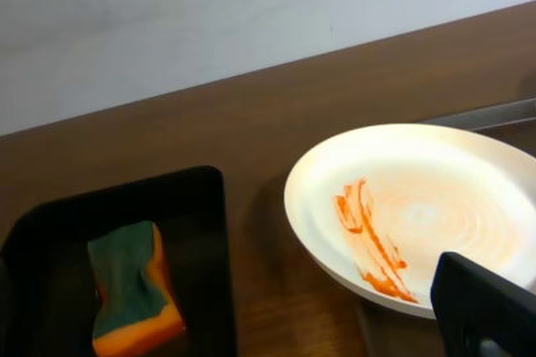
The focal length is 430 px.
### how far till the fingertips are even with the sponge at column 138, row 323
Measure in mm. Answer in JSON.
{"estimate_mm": 115}

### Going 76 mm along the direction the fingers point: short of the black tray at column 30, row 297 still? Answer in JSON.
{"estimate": true}

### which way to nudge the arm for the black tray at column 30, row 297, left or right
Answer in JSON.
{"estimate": "left"}

